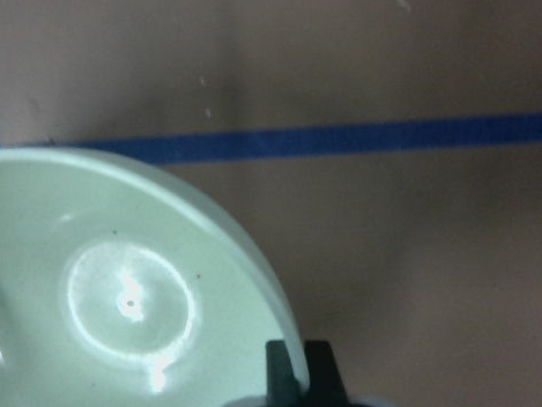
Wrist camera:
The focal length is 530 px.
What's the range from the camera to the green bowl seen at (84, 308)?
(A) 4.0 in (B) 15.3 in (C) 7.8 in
C
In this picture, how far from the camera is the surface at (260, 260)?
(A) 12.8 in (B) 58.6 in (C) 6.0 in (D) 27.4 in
C
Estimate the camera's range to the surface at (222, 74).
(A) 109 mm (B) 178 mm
B
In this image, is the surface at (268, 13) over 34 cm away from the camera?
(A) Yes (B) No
B
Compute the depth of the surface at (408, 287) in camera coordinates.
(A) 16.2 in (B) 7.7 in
B
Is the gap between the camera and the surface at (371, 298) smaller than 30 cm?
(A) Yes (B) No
A
